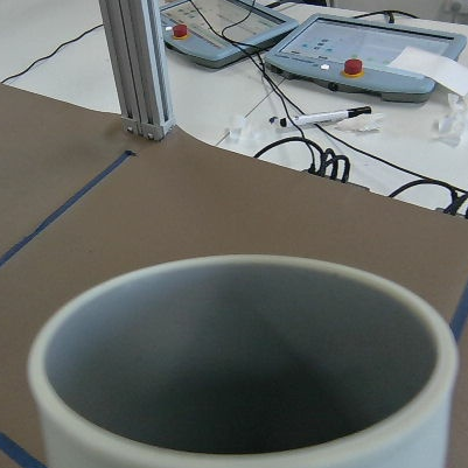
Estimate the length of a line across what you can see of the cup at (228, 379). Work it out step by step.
Actual size ≈ 8.8 cm
Edges: (29, 379), (454, 379)
Size in the image = 454 - 29 = 425 px
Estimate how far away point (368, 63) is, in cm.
91.3
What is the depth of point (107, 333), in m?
0.136
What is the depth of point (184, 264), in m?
0.146
